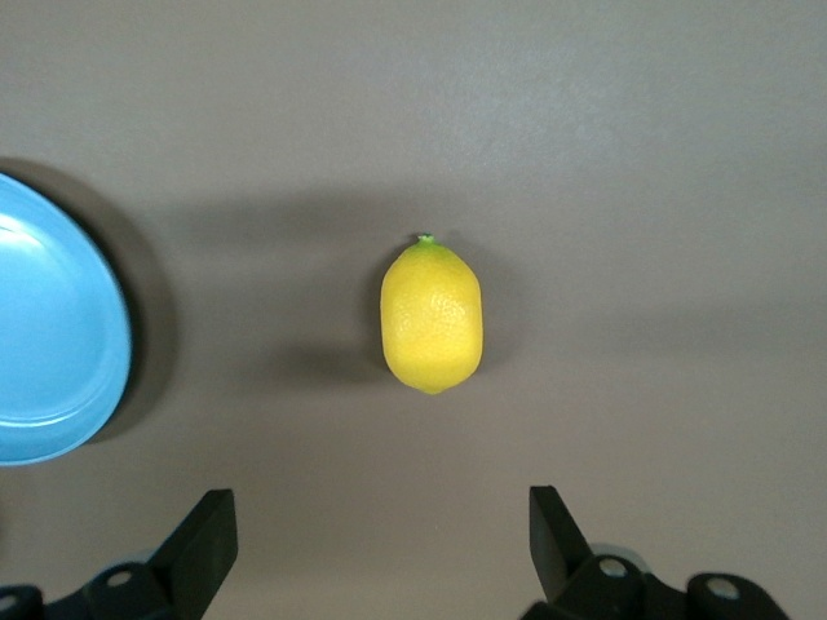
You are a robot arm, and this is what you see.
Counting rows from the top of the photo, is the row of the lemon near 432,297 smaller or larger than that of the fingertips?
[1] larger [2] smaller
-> 2
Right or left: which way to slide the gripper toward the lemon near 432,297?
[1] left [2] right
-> 2
